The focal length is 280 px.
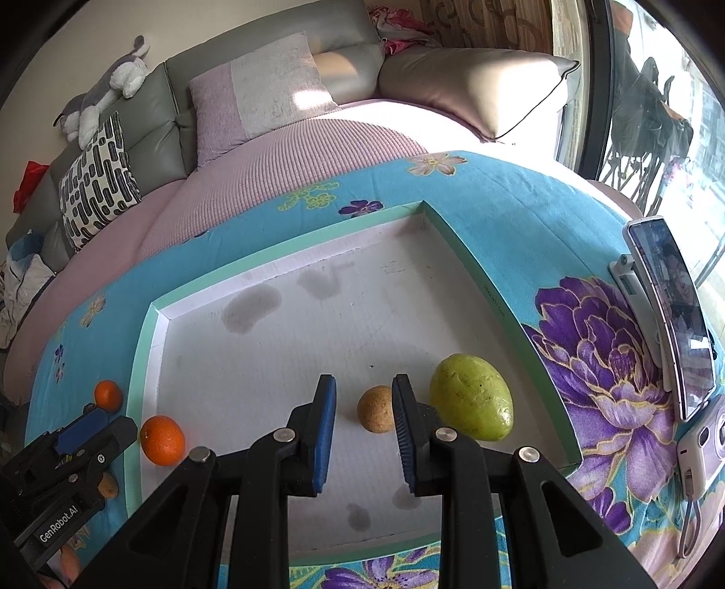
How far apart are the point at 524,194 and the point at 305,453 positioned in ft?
1.053

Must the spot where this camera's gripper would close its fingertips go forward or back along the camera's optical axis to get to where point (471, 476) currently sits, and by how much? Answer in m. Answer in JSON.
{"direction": "back", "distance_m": 0.072}

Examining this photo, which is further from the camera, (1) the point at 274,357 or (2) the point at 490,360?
(1) the point at 274,357

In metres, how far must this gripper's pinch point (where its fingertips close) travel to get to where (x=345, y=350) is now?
0.064

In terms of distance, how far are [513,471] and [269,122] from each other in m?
0.783

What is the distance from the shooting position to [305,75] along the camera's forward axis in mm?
533

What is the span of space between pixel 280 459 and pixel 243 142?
765 mm

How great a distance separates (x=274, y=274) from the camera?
24.9cm

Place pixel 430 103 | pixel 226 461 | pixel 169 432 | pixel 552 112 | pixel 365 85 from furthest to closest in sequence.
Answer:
pixel 365 85
pixel 430 103
pixel 552 112
pixel 169 432
pixel 226 461

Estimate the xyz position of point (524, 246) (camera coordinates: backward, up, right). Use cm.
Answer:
(-21.1, 5.8, 14.4)

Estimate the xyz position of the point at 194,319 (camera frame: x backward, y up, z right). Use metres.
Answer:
(-0.243, -0.008, -0.168)

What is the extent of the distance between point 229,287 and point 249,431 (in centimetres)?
14.0

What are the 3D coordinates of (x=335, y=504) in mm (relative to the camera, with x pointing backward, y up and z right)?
(-133, -112, -15)

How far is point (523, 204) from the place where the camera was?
0.244 meters

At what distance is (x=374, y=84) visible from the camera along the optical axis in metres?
0.680

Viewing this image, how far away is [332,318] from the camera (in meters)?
0.209

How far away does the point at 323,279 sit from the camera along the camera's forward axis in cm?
23.5

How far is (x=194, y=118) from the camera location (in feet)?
2.085

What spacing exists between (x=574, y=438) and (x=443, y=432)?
0.092 metres

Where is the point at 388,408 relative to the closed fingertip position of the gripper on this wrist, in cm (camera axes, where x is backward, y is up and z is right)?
(-1.2, -1.5, 1.3)

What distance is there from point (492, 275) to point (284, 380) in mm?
176

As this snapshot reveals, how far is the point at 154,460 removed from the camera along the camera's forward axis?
5.46 inches

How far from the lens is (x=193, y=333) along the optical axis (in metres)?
0.232

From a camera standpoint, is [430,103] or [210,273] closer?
[210,273]

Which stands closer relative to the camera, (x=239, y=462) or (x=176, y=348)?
(x=239, y=462)

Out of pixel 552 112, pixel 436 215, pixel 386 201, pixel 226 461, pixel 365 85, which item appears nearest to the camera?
pixel 226 461

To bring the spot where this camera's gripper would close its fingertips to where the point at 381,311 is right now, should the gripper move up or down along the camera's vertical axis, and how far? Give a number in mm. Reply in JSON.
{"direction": "up", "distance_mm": 37}
